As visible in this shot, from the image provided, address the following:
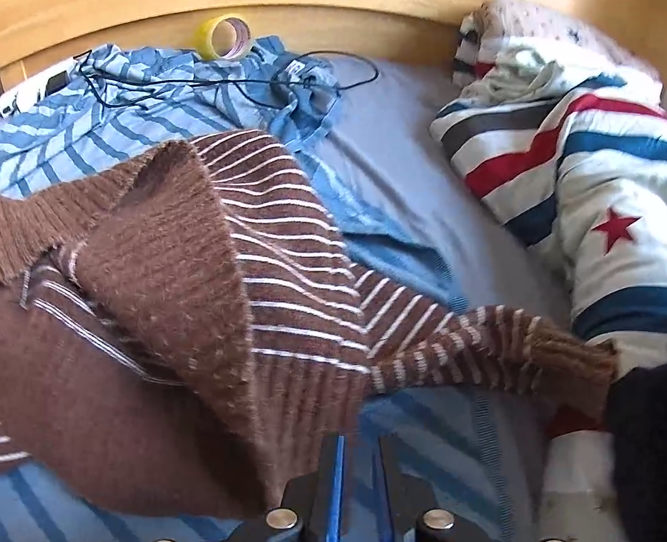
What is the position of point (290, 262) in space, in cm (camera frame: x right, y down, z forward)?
(-2.7, -0.5, 24.4)

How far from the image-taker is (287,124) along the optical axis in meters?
0.442

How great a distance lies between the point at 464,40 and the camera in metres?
0.569

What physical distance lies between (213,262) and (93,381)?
0.103m

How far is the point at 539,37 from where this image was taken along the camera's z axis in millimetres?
433

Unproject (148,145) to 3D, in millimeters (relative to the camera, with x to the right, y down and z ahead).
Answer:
(-222, -160, 416)

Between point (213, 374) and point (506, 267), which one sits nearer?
point (213, 374)

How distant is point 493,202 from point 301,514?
406mm

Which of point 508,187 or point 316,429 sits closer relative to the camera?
point 316,429

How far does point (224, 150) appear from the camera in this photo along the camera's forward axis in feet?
1.018

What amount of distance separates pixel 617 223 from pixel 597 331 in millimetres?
102

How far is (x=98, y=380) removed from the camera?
0.624 ft

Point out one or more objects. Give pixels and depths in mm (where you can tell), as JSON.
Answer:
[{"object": "tape roll", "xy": [222, 36], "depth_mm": 525}, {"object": "black cable", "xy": [293, 82]}, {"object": "sheet", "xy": [35, 532]}, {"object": "red star", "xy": [616, 230], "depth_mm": 268}]

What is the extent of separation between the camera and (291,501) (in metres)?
0.078

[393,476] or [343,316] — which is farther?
[343,316]

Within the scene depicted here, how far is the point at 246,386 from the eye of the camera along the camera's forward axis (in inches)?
6.41

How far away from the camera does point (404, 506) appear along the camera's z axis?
0.074m

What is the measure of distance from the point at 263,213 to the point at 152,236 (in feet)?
0.280
